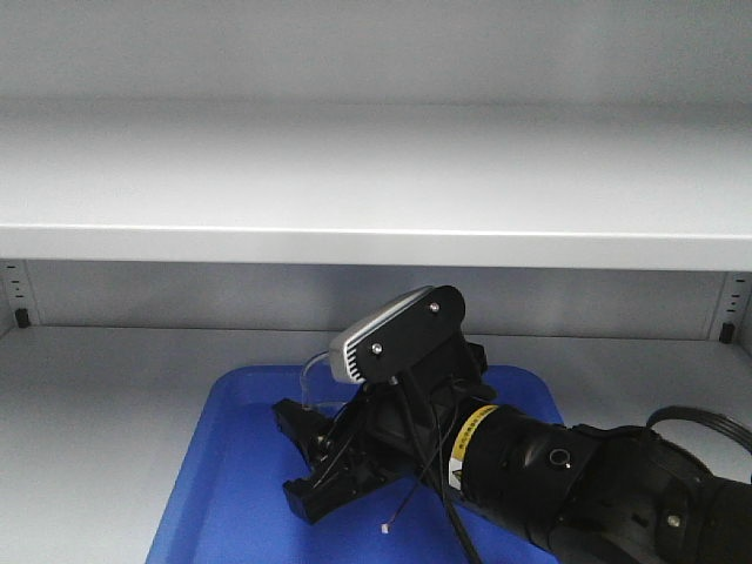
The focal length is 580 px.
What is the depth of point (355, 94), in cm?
61.2
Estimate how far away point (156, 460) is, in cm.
52.7
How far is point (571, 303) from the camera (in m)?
0.712
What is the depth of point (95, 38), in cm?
59.2
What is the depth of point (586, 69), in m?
0.598
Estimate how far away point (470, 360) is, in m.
0.322
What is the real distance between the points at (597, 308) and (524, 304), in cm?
9.1
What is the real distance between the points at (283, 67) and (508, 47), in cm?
23.2
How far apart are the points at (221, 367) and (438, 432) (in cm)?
40.9
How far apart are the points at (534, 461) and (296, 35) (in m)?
0.486
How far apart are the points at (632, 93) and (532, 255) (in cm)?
41.3
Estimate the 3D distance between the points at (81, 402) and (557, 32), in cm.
61.6
